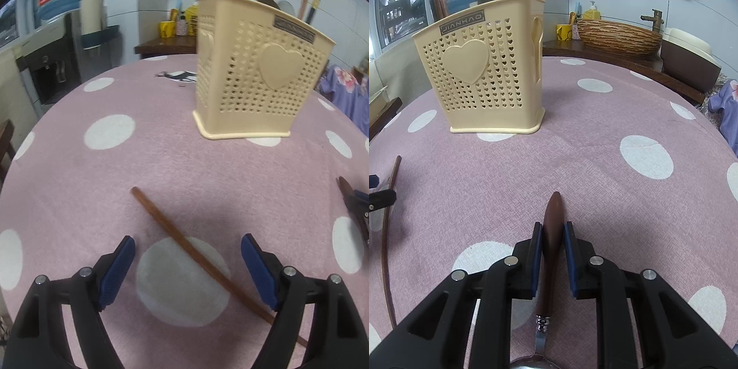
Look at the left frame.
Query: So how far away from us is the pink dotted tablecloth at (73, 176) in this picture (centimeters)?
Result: About 15.7 centimeters.
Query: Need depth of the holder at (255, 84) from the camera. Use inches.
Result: Its depth is about 5.4 inches.
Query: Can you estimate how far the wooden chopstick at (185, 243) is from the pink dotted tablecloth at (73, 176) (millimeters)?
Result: My estimate is 133 millimeters.
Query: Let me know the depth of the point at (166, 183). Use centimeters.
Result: I'd estimate 15.4 centimeters.
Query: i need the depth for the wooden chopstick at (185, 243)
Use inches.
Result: About 4.9 inches from the camera.
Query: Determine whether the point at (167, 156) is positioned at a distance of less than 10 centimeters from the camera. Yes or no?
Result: No
